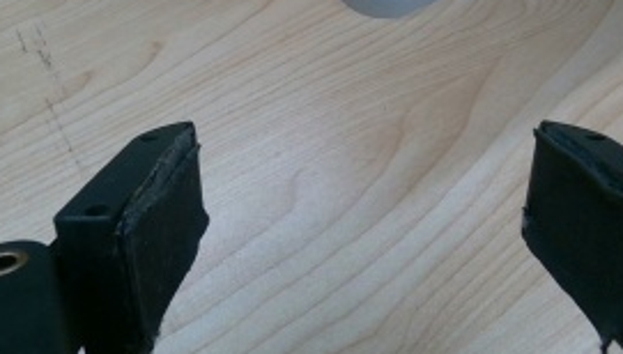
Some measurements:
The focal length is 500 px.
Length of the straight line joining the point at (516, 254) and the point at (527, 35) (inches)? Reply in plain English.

I get 4.5 inches.

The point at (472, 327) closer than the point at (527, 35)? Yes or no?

yes

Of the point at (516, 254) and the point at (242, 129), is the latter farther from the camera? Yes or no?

yes

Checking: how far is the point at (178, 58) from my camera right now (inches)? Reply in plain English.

Somewhere near 9.0 inches.

